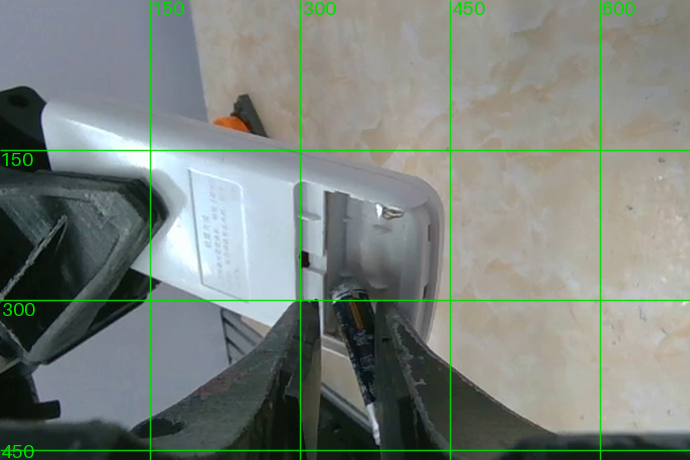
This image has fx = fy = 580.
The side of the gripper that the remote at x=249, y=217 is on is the left.
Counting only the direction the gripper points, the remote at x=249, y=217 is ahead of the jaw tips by 0.8 in.
